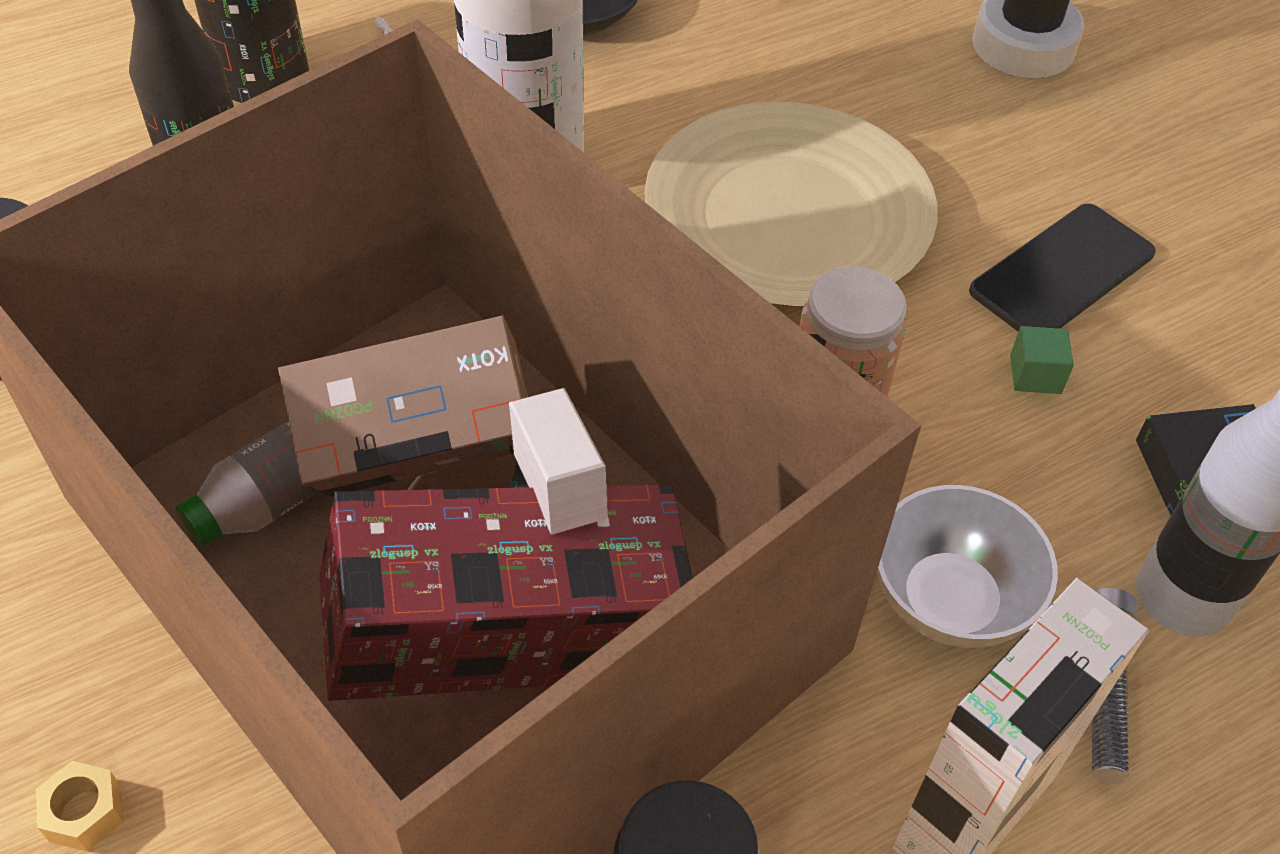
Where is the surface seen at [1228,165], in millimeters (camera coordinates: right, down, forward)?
(463, -206, 1101)

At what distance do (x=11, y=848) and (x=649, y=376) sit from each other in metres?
0.433

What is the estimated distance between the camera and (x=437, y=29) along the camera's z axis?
1180 millimetres

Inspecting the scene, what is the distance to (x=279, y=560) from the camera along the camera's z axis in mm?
855

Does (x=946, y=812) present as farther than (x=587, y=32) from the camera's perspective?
No

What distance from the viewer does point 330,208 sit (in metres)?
0.871

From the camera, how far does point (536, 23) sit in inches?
36.47

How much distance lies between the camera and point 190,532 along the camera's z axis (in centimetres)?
84.9

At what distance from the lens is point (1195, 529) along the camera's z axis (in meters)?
0.782

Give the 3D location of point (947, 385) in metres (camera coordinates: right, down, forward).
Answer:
(0.210, -0.028, 0.957)

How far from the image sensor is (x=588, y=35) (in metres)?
1.180

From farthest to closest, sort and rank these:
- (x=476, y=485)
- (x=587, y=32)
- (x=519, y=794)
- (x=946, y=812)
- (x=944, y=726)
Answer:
(x=587, y=32) > (x=476, y=485) > (x=944, y=726) > (x=946, y=812) > (x=519, y=794)

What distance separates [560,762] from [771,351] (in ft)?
0.763

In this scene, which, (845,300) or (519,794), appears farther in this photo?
(845,300)

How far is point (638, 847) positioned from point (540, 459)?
0.184 metres

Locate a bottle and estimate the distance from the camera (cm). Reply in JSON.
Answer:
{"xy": [247, 489], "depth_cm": 83.4}

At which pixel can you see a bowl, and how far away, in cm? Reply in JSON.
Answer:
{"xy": [966, 566], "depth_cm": 86.4}

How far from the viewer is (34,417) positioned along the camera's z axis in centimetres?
76.1

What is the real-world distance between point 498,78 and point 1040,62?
464 mm
